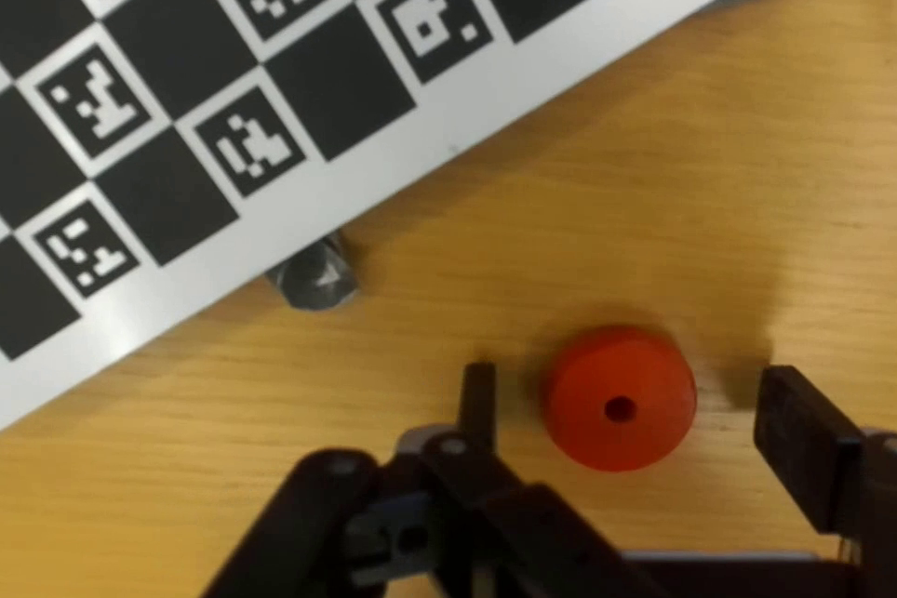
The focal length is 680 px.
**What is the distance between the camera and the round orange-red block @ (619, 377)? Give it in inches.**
Approximately 6.2 in.

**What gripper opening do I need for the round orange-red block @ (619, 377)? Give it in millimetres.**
Close to 36 mm.

